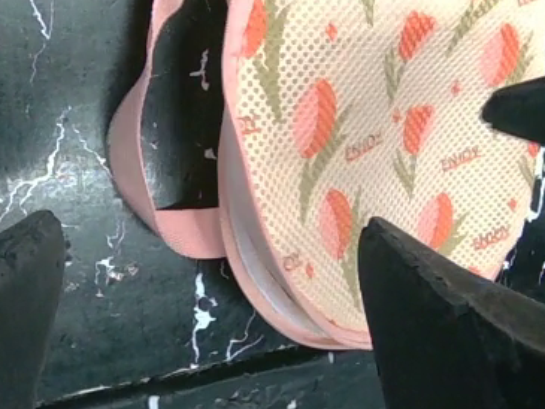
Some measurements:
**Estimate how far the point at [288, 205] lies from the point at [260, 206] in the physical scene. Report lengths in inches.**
0.6 in

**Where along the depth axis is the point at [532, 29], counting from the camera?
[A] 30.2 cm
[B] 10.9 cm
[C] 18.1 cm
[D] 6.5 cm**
[A]

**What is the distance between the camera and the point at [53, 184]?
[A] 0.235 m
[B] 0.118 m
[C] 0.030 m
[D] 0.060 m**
[A]

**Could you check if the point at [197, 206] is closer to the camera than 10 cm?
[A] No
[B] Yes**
[A]

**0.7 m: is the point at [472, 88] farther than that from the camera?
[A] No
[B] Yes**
[A]

